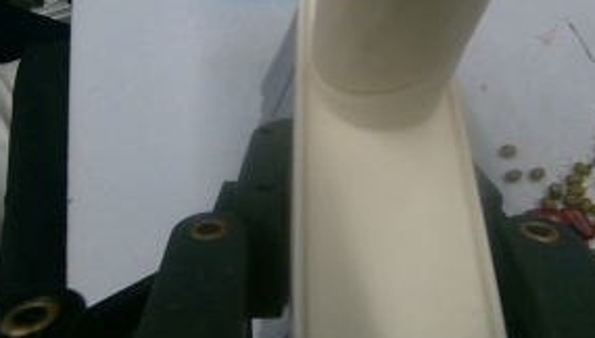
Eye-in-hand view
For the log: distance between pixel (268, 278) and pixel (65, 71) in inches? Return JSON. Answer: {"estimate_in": 8.3}
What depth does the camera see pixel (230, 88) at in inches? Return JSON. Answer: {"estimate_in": 7.2}
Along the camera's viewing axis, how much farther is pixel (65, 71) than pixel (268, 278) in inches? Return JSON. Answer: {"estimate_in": 6.4}
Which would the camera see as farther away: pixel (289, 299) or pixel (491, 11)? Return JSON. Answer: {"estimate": "pixel (491, 11)"}
